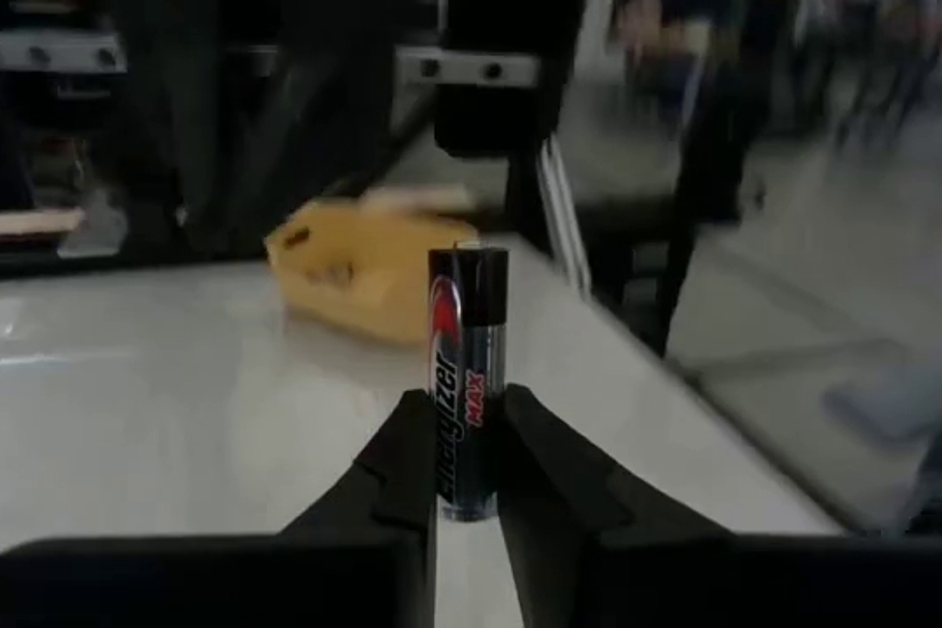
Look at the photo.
I want to know how far the black-and-red battery is from the camera.
A: 9.4 centimeters
B: 17.0 centimeters
Answer: A
Let me know the length of the black-and-red battery.
A: 4.6 centimeters
B: 2.1 centimeters
C: 1.0 centimeters
D: 10.2 centimeters
Answer: A
How wide does the hand have to open to take the black-and-red battery?
Answer: 1.3 centimeters
